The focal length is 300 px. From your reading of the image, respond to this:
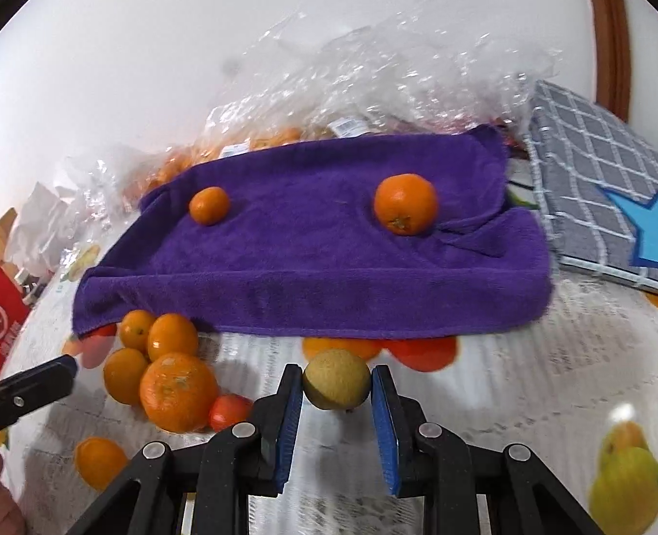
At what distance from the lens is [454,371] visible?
12.9cm

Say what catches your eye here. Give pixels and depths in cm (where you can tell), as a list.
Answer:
- purple towel (332, 252): 20.6 cm
- small red fruit (229, 411): 11.5 cm
- blue star (621, 201)
- yellow-green round fruit (337, 379): 10.6 cm

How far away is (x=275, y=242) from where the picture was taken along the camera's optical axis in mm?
229

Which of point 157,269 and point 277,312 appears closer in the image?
point 277,312

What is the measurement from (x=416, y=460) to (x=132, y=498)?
0.255 ft

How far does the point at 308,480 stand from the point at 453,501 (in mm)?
79

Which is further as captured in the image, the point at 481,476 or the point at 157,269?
the point at 157,269

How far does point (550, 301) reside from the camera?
14.4cm

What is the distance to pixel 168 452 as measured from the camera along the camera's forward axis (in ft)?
0.204

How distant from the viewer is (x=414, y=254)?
0.594 feet

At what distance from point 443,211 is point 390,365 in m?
0.135

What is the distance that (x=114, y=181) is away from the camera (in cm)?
34.8

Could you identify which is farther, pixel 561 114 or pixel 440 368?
pixel 561 114

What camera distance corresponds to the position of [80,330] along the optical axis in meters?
0.200

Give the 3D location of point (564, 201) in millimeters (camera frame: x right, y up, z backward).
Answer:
(187, 59, -180)

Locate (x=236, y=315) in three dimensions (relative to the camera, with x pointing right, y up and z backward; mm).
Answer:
(-53, -27, -164)

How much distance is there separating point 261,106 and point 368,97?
156mm

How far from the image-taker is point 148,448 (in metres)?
0.060
